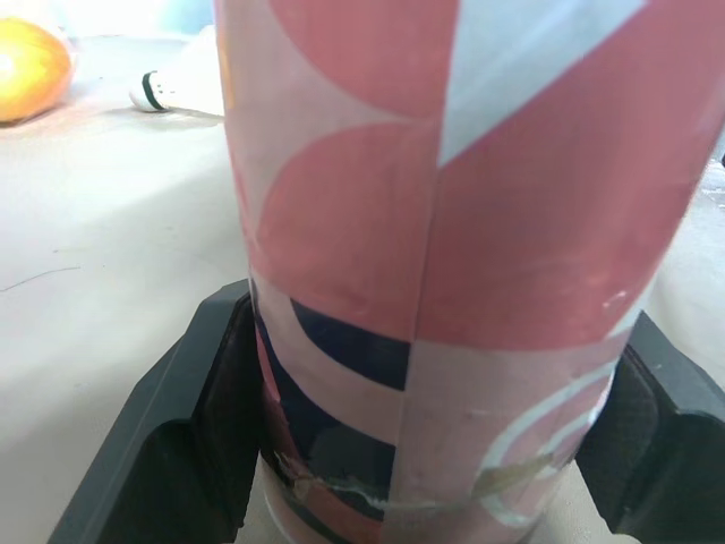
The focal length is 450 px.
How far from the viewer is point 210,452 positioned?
61 millimetres

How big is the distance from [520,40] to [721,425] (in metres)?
0.052

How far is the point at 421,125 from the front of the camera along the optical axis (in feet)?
0.140

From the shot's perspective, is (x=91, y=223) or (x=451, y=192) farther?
(x=91, y=223)

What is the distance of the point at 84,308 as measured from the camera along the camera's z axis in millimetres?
126

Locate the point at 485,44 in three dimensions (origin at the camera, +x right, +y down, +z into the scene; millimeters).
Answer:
(11, -20, 39)

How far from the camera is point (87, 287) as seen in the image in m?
0.135

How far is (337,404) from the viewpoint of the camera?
0.184 ft

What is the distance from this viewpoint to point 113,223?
0.170 meters

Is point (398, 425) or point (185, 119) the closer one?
point (398, 425)

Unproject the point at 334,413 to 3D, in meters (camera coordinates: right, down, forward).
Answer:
(-0.004, 0.018, 0.057)

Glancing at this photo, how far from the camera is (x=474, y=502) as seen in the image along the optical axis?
59mm

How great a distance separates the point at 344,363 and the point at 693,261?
167mm

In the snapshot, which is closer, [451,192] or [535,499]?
[451,192]

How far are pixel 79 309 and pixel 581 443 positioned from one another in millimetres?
130

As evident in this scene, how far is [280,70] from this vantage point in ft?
0.150

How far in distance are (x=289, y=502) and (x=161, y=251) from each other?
11.1 cm
